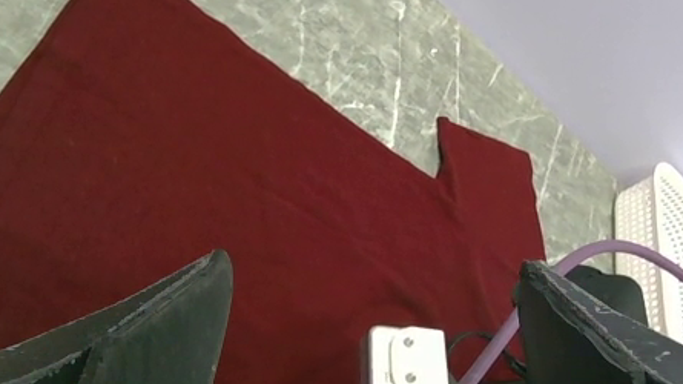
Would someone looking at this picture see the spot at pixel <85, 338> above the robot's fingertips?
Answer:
no
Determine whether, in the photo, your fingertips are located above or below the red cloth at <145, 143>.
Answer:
below
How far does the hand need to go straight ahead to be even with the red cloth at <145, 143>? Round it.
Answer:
about 8 inches
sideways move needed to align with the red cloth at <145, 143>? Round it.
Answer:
left 7 inches
